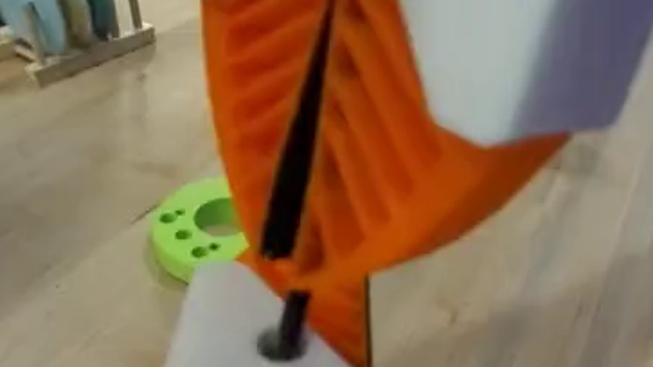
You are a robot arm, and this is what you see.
[request] Can you tell how far the point at 558,247 is from the camera?
(A) 140.2 centimeters
(B) 42.8 centimeters
(C) 23.7 centimeters
(D) 77.5 centimeters
[reply] (B) 42.8 centimeters
[request] Distance to the holder at pixel 92,56 exceeds distance to the point at 411,195 by how much?
(A) 25.0 centimeters
(B) 48.6 centimeters
(C) 94.6 centimeters
[reply] (B) 48.6 centimeters
[request] Which has the larger depth value, the point at 322,11 or the point at 630,351?
(A) the point at 322,11
(B) the point at 630,351
[reply] (B) the point at 630,351
[request] camera distance: the point at 342,333 less than the point at 643,119?
(A) Yes
(B) No
[reply] (A) Yes
[request] How far is the point at 459,306 from me, looking through this camera?
(A) 18.5 centimeters
(B) 38.3 centimeters
[reply] (B) 38.3 centimeters
[request] Could you tell me how far apart the point at 459,306 and the holder at pixel 92,56 really are?
(A) 24.8 centimeters
(B) 41.1 centimeters
(C) 15.0 centimeters
[reply] (B) 41.1 centimeters
[request] Judging from the image, how far is the point at 411,195 from the point at 322,11?
(A) 4.4 centimeters
(B) 6.1 centimeters
[reply] (A) 4.4 centimeters
